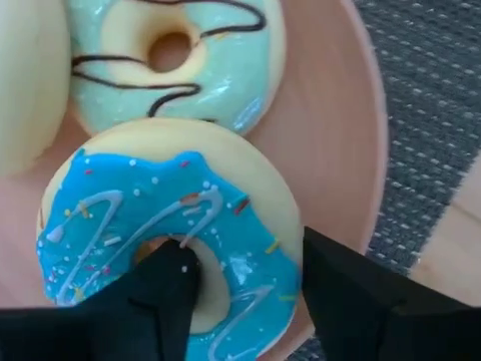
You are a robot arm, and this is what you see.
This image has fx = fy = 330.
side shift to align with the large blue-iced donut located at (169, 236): 0.02 m left
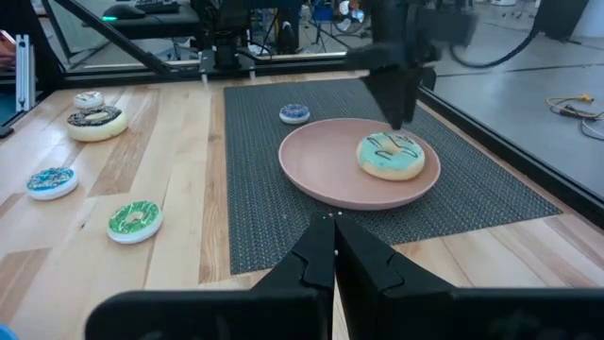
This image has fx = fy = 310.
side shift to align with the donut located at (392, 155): 0.09 m right
